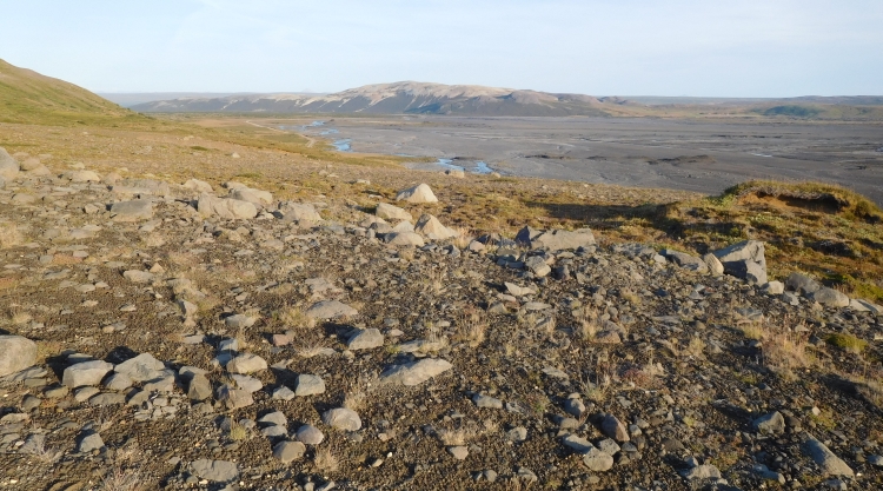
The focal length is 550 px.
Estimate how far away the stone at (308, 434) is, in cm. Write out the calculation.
Edges: (295, 434), (324, 434)
Physical size ≈ 28.6 cm
Size in the image = 324 - 295 = 29 px
Distance = focal length × physical size / size in the image = 550 × 28.6 / 29 = 542.4 cm
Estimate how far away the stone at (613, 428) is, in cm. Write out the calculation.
Edges: (601, 418), (629, 440)
Physical size ≈ 38.5 cm
Size in the image = √((629 - 601)² + (440 - 418)²) = 36 px
Distance = focal length × physical size / size in the image = 550 × 38.5 / 36 = 588.2 cm
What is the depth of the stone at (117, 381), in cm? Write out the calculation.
Edges: (106, 381), (133, 383)
Physical size ≈ 29.0 cm
Size in the image = √((133 - 106)² + (383 - 381)²) = 27 px
Distance = focal length × physical size / size in the image = 550 × 29.0 / 27 = 590.7 cm
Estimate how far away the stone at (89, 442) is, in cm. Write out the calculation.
Edges: (77, 447), (103, 440)
Physical size ≈ 24.0 cm
Size in the image = √((103 - 77)² + (447 - 440)²) = 27 px
Distance = focal length × physical size / size in the image = 550 × 24.0 / 27 = 488.9 cm
